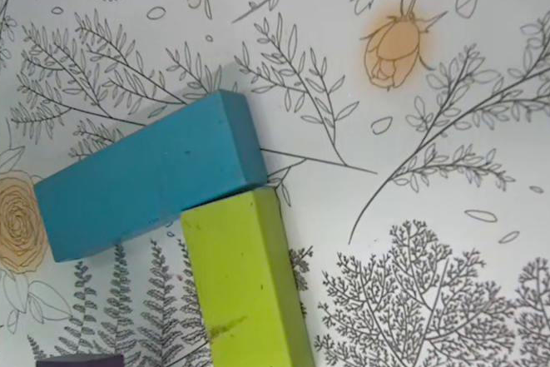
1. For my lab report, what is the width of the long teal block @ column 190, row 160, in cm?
3.0 centimetres.
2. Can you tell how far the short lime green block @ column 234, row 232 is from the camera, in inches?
7.0 inches.
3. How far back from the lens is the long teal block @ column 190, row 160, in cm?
18.0 centimetres.
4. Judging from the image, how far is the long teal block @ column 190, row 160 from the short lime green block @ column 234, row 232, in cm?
2.7 centimetres.
